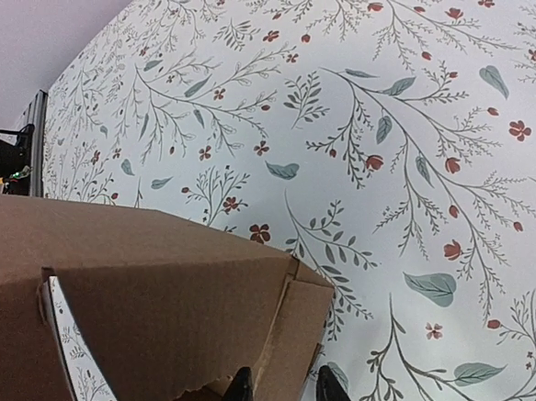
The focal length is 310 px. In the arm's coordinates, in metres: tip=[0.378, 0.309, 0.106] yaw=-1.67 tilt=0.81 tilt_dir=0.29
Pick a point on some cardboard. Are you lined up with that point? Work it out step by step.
Cardboard: at (179, 302)
Where the gripper would land, going straight down: (341, 346)
Error right in the picture ~ -0.019 m
Error up in the picture ~ 0.025 m
Picture right, in the arm's axes = (cos(yaw), sin(yaw)) = (cos(-1.67), sin(-1.67)) = (-0.099, -0.995)
Picture up, in the arm's axes = (-sin(yaw), cos(yaw)) = (0.995, -0.099)
Move = error right * picture right + error up * picture up = -0.019 * (-0.099, -0.995) + 0.025 * (0.995, -0.099) = (0.027, 0.016) m
Target = tip + move = (0.378, 0.309) + (0.027, 0.016) = (0.405, 0.325) m
Distance to move = sqrt(0.027**2 + 0.016**2) = 0.031 m
Lined up (within 0.02 m)? 0.031 >= 0.02, so no
